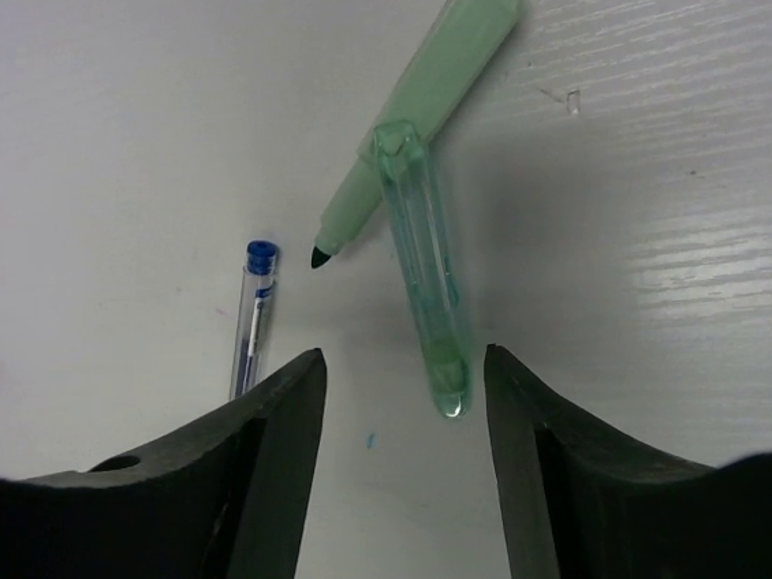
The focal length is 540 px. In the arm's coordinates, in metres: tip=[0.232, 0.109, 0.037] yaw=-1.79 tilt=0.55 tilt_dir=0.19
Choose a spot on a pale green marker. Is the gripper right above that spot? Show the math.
Pale green marker: pixel (416, 116)
Spot straight below the gripper: (421, 331)
Error right in the picture ≈ 0.005 m
Error up in the picture ≈ 0.065 m
Picture right, in the arm's axes = (cos(yaw), sin(yaw)) = (cos(-1.79), sin(-1.79)) = (-0.217, -0.976)
Picture up, in the arm's axes = (-sin(yaw), cos(yaw)) = (0.976, -0.217)
Move = error right * picture right + error up * picture up = 0.005 * (-0.217, -0.976) + 0.065 * (0.976, -0.217) = (0.062, -0.019) m
Goal = tip + move = (0.232, 0.109) + (0.062, -0.019) = (0.294, 0.090) m
Length of the move = sqrt(0.062^2 + (-0.019)^2) = 0.065 m
Lined up (within 0.02 m)? 0.065 >= 0.02, so no
